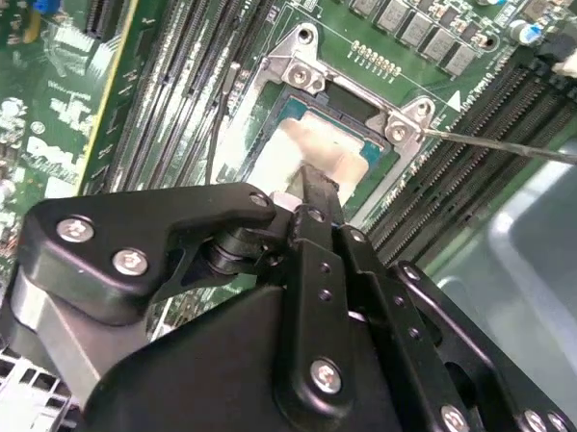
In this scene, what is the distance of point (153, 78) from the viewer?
0.150 m

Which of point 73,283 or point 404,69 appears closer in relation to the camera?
point 73,283

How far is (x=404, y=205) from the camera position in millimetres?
181

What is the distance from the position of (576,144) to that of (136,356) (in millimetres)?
186

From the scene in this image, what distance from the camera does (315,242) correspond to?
0.111 m

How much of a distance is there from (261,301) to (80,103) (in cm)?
12.9

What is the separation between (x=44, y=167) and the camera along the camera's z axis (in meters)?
0.175

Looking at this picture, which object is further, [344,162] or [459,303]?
[459,303]

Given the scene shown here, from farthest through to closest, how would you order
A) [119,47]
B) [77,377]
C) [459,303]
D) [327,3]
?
[459,303] > [327,3] > [119,47] > [77,377]

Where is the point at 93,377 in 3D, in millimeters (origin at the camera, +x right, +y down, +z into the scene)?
(-31, 26, 61)

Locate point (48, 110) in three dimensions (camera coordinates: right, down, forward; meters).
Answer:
(-0.102, -0.045, 0.160)

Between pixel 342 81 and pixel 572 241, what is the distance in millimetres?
110

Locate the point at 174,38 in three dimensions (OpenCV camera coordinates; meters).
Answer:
(-0.043, -0.067, 0.143)

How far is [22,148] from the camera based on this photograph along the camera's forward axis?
170mm

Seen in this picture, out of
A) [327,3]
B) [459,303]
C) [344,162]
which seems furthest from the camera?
[459,303]

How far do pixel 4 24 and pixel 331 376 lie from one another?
14.3 centimetres

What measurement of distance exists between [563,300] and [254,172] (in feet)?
0.426

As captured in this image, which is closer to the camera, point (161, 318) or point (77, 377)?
point (77, 377)

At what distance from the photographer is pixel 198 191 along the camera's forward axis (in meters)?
0.104

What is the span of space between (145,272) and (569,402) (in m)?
0.139

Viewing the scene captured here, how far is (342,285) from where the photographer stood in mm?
93

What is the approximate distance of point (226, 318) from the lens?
0.075 meters

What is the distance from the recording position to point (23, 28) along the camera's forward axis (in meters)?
0.129
